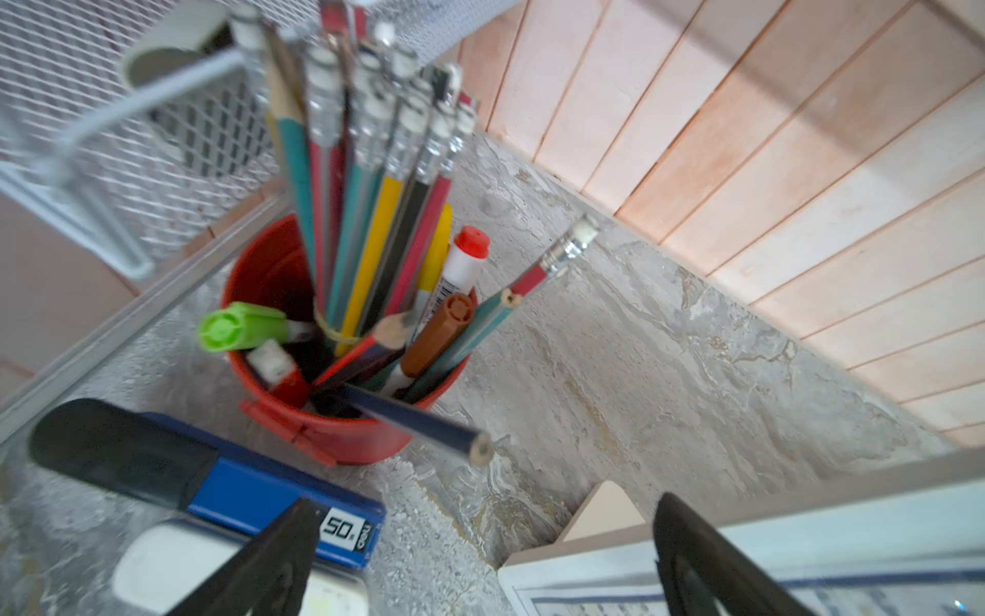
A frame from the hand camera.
depth to the red pencil cup at [332, 426] (centimeters): 11.6
gripper-frame in-plane end effector move to the red pencil cup at [332, 426] (centimeters): left by 5.1, up by 0.5
end effector tip to the blue stapler at [239, 479] distance (centimeters): 12.9
